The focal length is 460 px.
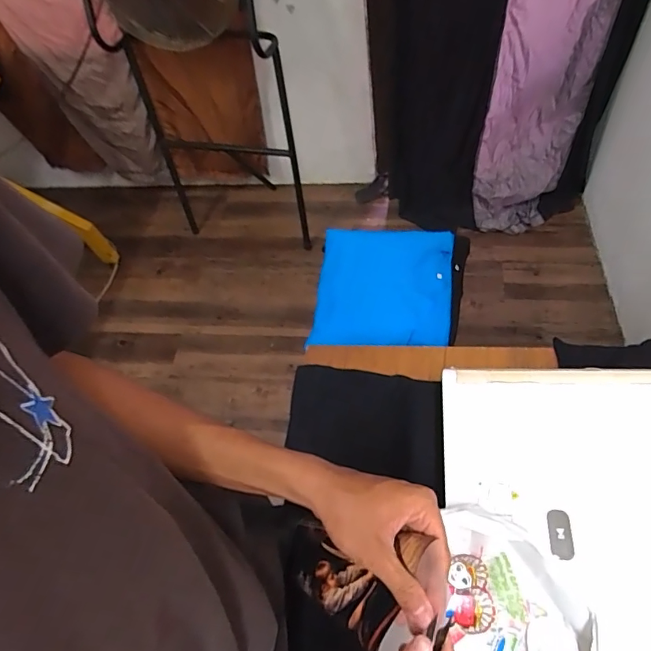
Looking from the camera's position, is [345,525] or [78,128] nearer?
[345,525]

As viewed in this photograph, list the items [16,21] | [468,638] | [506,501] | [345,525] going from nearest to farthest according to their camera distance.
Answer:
[345,525] < [468,638] < [506,501] < [16,21]

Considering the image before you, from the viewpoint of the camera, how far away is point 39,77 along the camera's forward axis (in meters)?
1.77

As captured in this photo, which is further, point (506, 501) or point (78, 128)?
point (78, 128)

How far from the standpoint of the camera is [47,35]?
1.60 metres

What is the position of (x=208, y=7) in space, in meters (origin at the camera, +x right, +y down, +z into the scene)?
(-0.318, -0.883, 1.314)

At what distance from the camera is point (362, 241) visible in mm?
1239

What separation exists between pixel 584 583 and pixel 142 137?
202.8cm

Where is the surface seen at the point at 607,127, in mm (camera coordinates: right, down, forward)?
(1117, -784, 1725)

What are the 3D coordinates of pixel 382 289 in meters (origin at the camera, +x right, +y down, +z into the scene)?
(0.153, -0.095, 1.183)

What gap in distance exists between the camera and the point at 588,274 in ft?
5.76

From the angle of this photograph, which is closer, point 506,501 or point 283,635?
point 283,635

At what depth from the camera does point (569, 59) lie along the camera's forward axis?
1685 mm

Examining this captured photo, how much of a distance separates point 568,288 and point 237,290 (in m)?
1.33

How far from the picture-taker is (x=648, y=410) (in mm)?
523

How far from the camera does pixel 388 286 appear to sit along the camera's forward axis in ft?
3.87

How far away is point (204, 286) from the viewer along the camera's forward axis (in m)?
2.00

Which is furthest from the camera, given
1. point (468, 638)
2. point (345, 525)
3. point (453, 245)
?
point (453, 245)

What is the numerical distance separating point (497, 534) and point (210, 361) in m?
1.46

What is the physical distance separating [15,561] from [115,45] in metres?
1.82

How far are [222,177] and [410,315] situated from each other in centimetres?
132.8

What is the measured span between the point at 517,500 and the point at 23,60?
6.945 feet

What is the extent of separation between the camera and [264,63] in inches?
62.73
